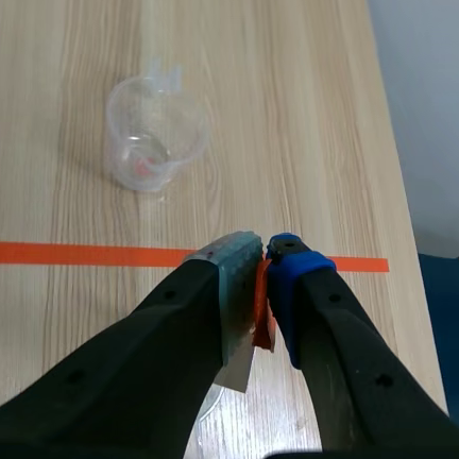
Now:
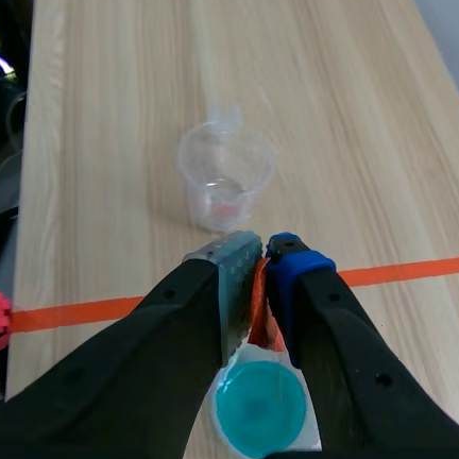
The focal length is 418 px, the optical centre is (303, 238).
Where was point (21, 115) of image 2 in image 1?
out of view
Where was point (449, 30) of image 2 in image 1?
[389, 38]
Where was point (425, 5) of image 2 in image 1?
[374, 7]
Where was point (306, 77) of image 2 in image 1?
[250, 49]
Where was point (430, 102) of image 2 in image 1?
[360, 106]
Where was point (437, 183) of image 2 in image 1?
[350, 185]
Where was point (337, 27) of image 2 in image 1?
[290, 5]
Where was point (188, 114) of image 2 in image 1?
[120, 54]
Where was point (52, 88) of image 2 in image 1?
out of view
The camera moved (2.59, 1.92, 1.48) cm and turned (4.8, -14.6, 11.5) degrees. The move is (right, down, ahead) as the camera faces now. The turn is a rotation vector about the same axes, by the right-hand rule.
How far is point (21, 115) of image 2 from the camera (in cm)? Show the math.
Same point in image 1: out of view, so can't triangulate
Estimated depth ~ 127.2 cm
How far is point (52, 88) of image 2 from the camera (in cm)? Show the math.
Same point in image 1: out of view, so can't triangulate
Estimated depth ~ 49.4 cm
